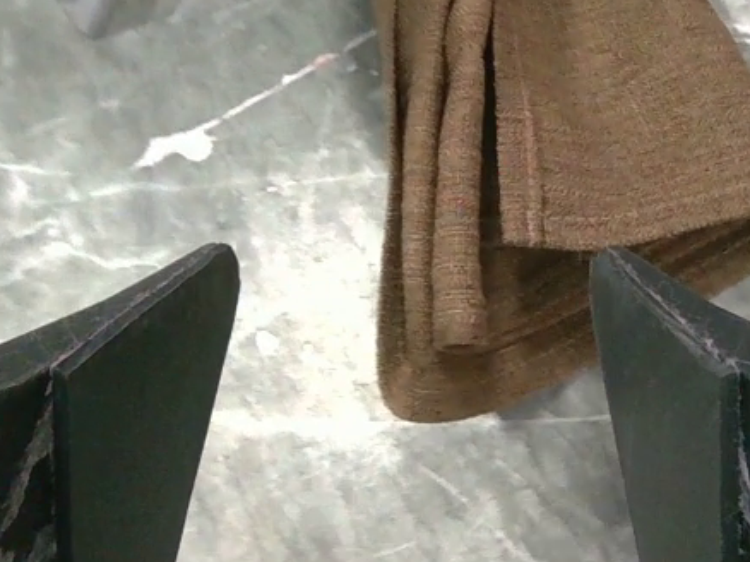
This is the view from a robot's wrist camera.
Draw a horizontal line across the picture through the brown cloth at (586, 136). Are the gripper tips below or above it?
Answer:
below
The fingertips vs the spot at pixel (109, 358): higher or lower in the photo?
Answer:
higher
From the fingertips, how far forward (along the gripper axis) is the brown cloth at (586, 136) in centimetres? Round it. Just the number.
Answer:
5
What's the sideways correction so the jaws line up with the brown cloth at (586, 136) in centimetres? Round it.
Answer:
4 right
